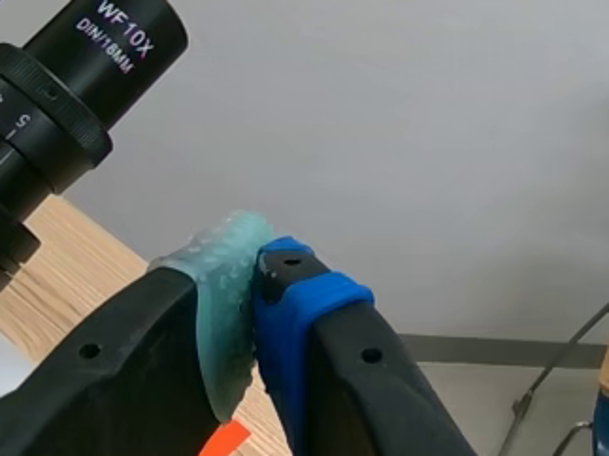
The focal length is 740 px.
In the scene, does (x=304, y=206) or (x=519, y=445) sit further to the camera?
(x=519, y=445)

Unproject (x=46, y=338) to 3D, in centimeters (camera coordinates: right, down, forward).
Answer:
(-19.0, 8.1, 54.3)

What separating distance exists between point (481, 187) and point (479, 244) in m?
0.14

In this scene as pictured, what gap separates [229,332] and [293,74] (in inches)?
40.60

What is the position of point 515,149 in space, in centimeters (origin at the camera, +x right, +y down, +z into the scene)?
(35.6, -13.2, 124.0)

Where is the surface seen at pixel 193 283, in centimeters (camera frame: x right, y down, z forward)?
(-1.6, 0.8, 10.6)

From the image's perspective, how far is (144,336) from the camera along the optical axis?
9.1 centimetres

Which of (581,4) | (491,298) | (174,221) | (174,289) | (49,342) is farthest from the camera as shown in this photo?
(491,298)

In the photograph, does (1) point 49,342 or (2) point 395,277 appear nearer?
(1) point 49,342

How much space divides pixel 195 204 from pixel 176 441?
1.19m

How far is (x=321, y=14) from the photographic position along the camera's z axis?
3.451 ft

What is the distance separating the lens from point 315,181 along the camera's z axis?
4.146ft

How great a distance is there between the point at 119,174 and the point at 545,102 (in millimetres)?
698

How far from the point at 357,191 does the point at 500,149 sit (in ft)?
0.83

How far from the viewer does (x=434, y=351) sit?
5.173 feet

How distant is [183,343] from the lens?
4.02 inches

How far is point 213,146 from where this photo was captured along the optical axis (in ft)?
3.92

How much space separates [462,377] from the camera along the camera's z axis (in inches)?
62.71

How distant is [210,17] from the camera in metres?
1.04

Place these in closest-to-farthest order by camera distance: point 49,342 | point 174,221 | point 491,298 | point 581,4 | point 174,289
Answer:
point 174,289 < point 49,342 < point 581,4 < point 174,221 < point 491,298

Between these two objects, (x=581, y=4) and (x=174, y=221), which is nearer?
(x=581, y=4)

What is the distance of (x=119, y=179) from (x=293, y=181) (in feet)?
0.94

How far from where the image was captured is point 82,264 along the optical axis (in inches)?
23.83
